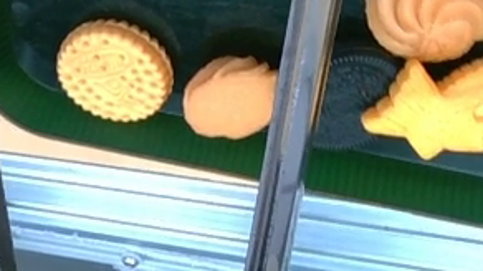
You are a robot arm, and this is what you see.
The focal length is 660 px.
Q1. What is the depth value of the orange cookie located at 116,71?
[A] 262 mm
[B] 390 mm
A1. A

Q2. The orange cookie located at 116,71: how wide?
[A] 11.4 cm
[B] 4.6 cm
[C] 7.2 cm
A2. B

